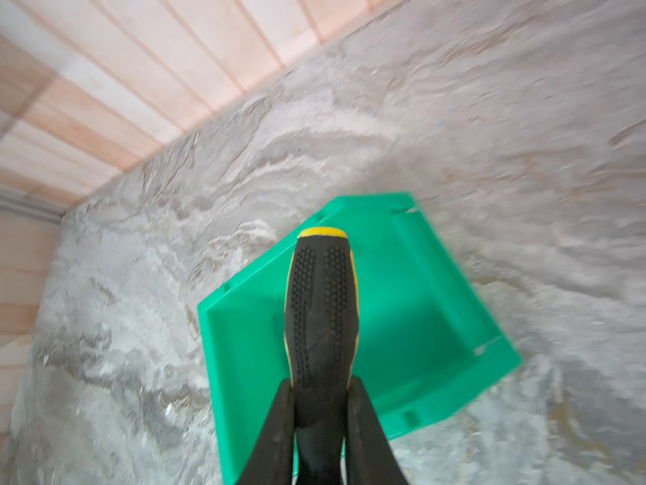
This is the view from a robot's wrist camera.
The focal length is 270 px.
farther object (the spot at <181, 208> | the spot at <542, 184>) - the spot at <181, 208>
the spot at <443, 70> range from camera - 9.7 inches
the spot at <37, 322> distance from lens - 21.9 inches
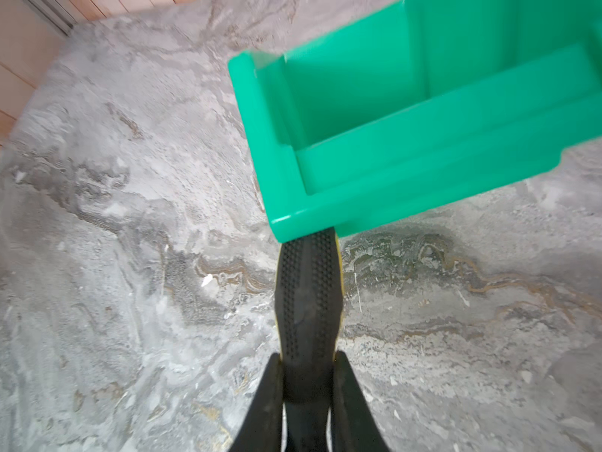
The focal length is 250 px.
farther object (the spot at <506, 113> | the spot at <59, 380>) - the spot at <59, 380>
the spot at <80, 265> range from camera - 11.4 inches
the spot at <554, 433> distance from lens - 5.4 inches
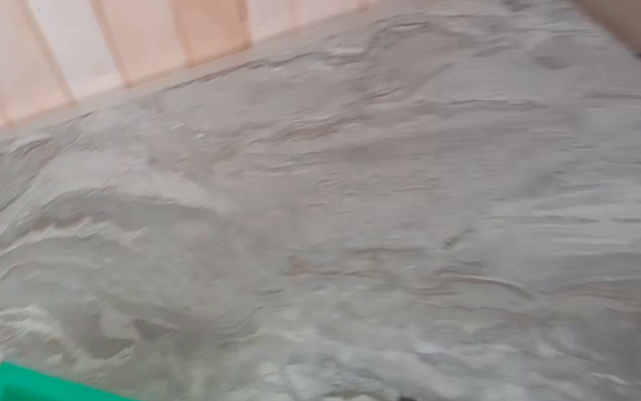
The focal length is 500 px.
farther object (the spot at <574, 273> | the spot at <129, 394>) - the spot at <574, 273>
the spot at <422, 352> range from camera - 13.6 inches
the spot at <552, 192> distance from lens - 15.9 inches
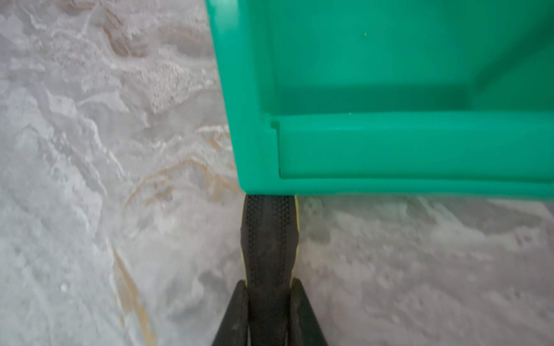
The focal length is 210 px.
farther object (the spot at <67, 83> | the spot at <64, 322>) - the spot at <67, 83>
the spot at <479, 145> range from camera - 2.5 inches
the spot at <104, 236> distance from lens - 4.4 inches
